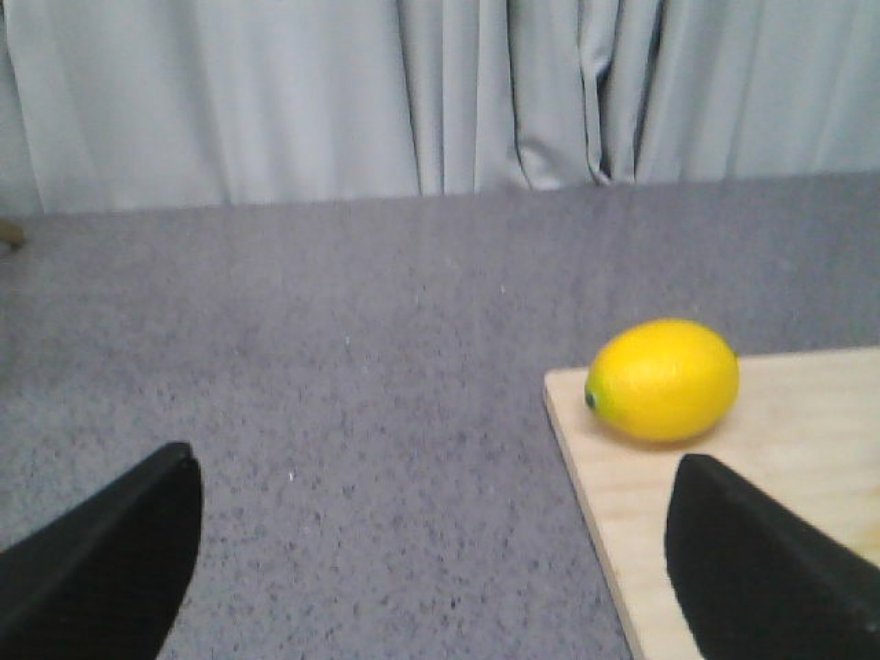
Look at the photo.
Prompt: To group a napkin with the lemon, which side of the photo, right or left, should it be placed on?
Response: right

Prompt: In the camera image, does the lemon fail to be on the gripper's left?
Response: yes

